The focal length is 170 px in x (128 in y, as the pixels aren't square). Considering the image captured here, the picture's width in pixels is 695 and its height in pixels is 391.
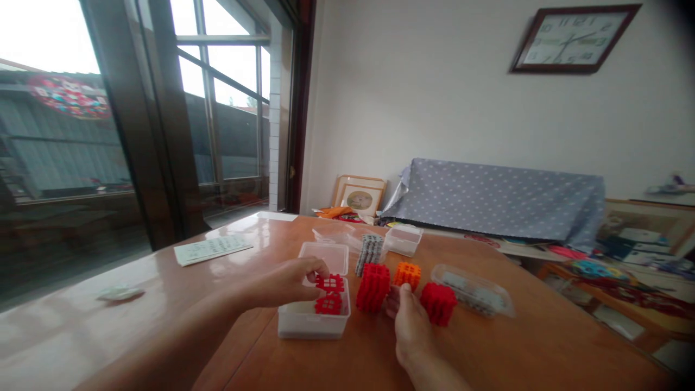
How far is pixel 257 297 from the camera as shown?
23.5 cm

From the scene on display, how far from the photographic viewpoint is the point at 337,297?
14.95 inches

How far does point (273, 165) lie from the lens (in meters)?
1.62

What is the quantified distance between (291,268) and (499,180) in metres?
1.67

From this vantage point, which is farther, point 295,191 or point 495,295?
point 295,191

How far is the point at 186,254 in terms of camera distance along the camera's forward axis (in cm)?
52.6

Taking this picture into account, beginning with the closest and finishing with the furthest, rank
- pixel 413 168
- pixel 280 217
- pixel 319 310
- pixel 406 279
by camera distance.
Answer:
pixel 319 310
pixel 406 279
pixel 280 217
pixel 413 168

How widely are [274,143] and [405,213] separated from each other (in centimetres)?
138.8

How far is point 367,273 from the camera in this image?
14.23 inches

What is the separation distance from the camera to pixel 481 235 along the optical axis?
60.52 inches

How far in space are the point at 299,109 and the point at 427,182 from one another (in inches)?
49.18

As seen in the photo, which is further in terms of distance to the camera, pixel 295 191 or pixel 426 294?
pixel 295 191

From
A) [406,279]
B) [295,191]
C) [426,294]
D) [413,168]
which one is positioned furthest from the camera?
[295,191]

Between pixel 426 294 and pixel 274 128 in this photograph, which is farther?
pixel 274 128

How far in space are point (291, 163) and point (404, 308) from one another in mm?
1499

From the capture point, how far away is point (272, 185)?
5.565ft

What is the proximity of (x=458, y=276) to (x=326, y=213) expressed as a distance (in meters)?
1.26

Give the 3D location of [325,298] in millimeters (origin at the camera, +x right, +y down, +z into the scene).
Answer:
(-49, 278, 370)

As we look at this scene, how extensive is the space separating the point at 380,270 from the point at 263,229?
0.61m

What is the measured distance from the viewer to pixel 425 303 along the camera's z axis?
0.38 metres

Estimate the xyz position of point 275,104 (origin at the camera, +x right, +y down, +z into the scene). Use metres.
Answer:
(-0.591, -1.030, 1.396)

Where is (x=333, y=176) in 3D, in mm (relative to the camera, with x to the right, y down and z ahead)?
(-159, -336, 1795)

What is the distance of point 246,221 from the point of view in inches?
34.16
